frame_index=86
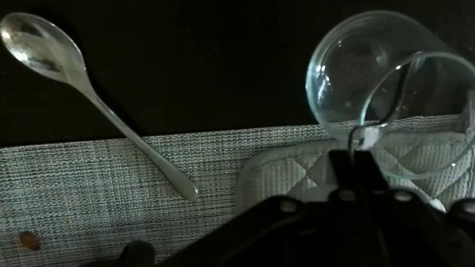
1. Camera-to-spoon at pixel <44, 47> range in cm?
Around 27.5 centimetres.
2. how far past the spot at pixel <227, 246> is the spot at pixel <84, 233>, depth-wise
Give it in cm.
Around 24.1 centimetres.
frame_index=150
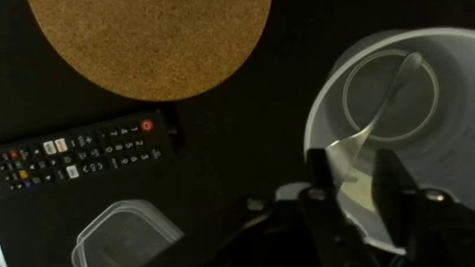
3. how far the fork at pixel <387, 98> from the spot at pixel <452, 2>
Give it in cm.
Around 8.1 centimetres.
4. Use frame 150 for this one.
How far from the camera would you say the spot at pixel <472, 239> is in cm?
Around 9.5 centimetres.
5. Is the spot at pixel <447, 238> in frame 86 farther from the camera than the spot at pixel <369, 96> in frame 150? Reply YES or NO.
NO.
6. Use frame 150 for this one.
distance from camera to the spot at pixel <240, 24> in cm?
Around 31.2 centimetres.
